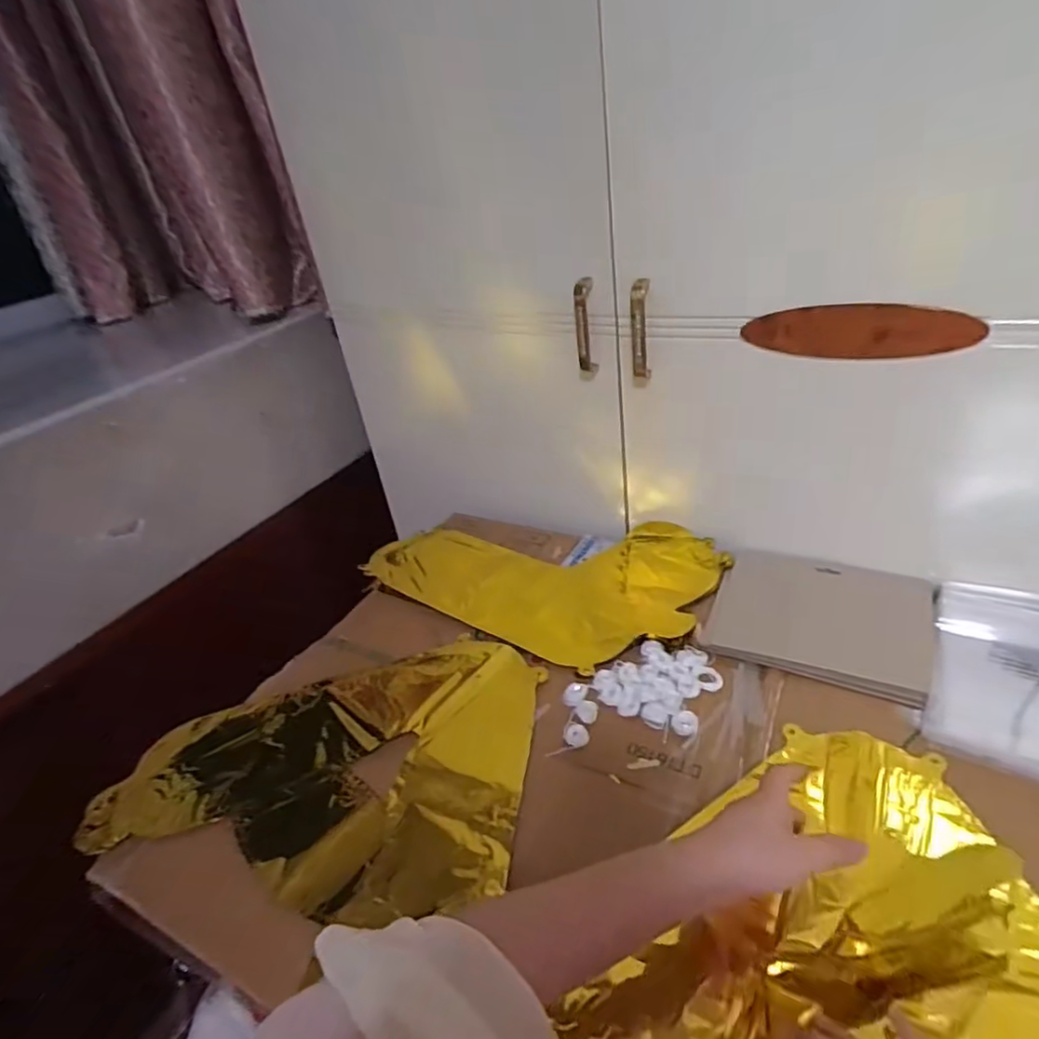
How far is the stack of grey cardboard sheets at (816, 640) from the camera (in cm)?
62.6
